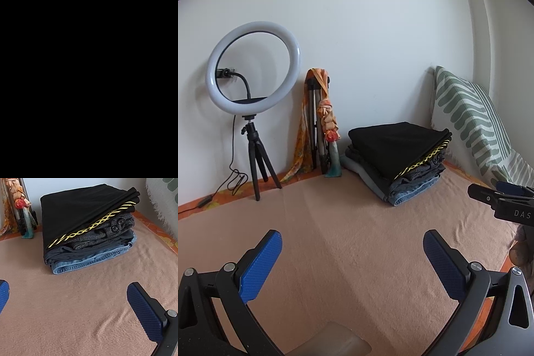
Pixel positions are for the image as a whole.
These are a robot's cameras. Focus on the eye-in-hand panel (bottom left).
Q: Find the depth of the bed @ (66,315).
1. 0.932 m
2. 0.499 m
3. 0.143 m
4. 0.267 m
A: 4
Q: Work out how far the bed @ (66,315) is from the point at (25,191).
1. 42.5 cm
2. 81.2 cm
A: 1
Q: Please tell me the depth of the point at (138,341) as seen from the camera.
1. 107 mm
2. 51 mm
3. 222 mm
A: 3
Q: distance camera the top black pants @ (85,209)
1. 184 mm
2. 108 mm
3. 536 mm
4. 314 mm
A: 4
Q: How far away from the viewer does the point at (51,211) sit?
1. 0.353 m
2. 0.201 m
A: 1
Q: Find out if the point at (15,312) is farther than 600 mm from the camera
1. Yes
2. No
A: 2
